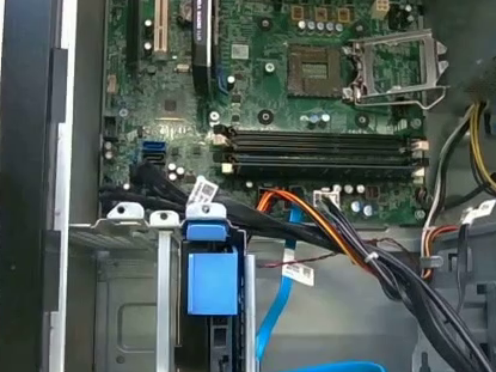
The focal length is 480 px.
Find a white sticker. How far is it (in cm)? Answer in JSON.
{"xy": [204, 190], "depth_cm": 27.7}
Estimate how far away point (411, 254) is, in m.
0.363
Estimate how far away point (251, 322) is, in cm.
21.3
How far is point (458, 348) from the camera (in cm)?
24.8
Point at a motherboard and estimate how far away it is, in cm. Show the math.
Location: (244, 55)
Edge pixels: (105, 84), (414, 84)
Size in the image = 414 - 105 = 309 px
True size ≈ 23.5 cm
Depth = focal length × true size / size in the image = 480 × 23.5 / 309 = 36.5 cm
